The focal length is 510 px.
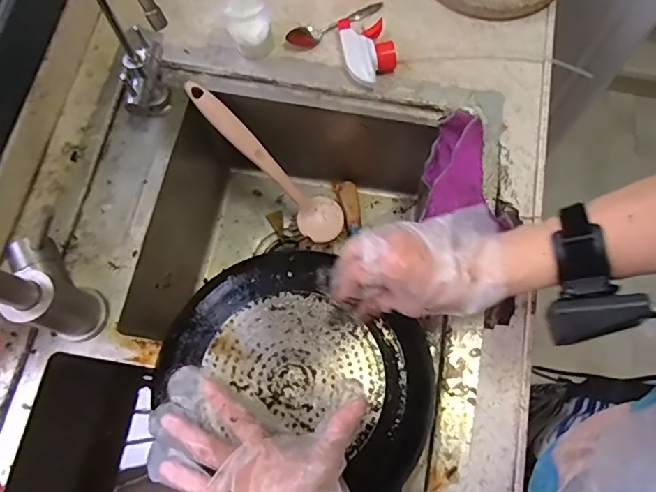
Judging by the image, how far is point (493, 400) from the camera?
0.485 m

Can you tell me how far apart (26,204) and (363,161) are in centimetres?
40.8

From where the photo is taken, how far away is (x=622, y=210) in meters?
0.351

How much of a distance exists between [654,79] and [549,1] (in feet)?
4.000

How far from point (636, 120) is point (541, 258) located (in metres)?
1.599

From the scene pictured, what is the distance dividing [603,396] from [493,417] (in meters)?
0.115

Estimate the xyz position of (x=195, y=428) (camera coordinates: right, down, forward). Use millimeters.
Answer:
(-107, 150, 422)

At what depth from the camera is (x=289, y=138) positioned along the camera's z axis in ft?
2.331

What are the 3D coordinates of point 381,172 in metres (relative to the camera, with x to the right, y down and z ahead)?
(0.078, -0.107, 0.734)

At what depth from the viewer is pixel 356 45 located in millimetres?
591

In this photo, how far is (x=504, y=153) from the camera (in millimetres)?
572

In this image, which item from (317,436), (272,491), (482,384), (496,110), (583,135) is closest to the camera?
(272,491)

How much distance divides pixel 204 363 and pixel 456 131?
1.193 feet

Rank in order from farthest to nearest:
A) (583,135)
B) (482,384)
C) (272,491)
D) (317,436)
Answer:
(583,135) → (482,384) → (317,436) → (272,491)

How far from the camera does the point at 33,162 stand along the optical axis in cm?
57.4

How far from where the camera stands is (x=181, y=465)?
0.426 m

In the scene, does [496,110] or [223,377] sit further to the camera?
[496,110]

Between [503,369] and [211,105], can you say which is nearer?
[503,369]

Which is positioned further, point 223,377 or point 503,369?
point 503,369

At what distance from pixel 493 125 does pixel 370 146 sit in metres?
0.168

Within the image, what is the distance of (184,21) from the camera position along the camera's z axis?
2.110 ft

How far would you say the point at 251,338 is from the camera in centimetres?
45.5

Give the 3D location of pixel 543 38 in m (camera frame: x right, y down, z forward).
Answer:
(0.267, -0.255, 0.615)
